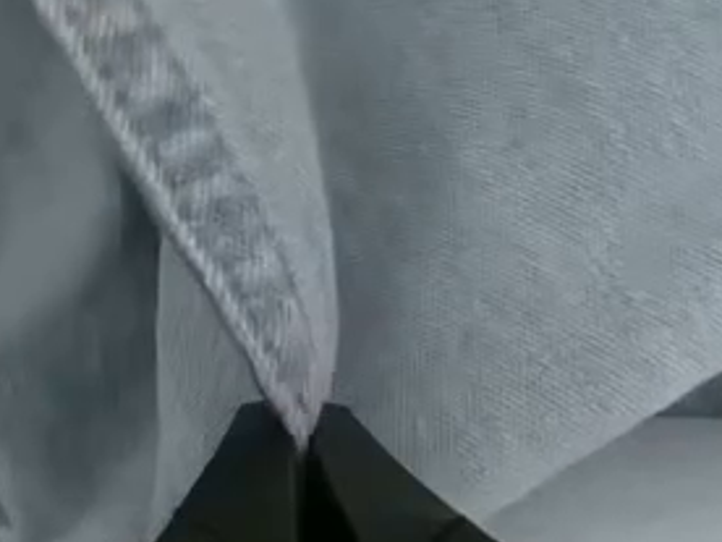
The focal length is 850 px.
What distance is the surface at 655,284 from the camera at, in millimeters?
215mm

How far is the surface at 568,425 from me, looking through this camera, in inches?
8.2in

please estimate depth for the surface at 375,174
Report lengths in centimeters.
20.2cm

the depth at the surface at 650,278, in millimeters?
215mm

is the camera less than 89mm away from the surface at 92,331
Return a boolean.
false

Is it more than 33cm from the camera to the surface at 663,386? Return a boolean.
false

